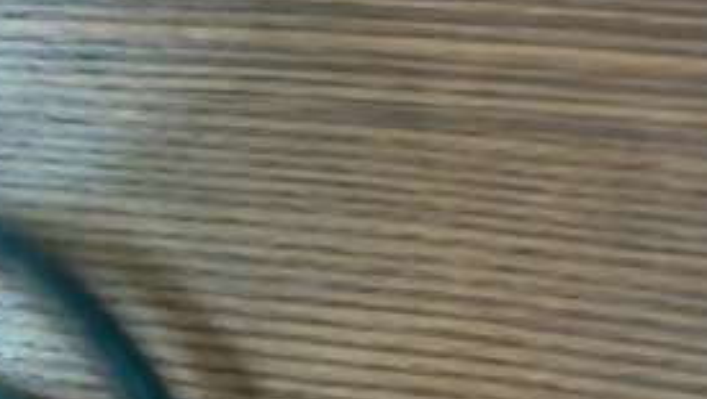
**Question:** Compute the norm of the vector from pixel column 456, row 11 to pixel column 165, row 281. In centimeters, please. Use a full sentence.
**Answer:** distance from pixel column 456, row 11 to pixel column 165, row 281 is roughly 4.8 cm

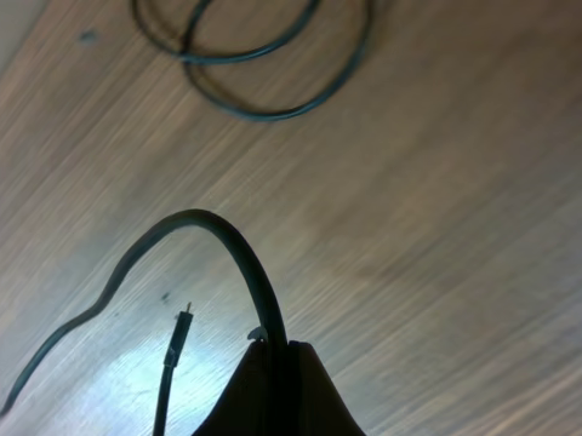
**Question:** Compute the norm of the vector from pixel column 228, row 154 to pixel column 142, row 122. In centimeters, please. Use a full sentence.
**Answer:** distance from pixel column 228, row 154 to pixel column 142, row 122 is roughly 8.6 cm

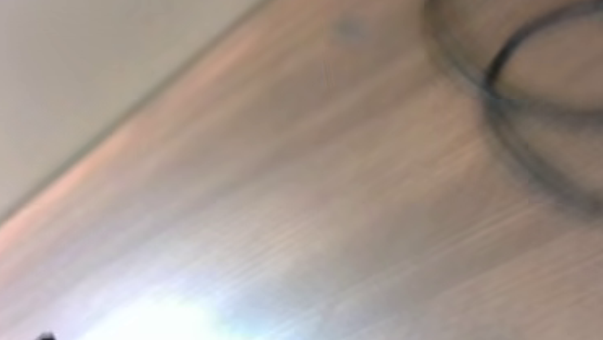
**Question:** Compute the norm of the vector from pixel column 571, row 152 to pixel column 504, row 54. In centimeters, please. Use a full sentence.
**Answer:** distance from pixel column 571, row 152 to pixel column 504, row 54 is roughly 7.2 cm

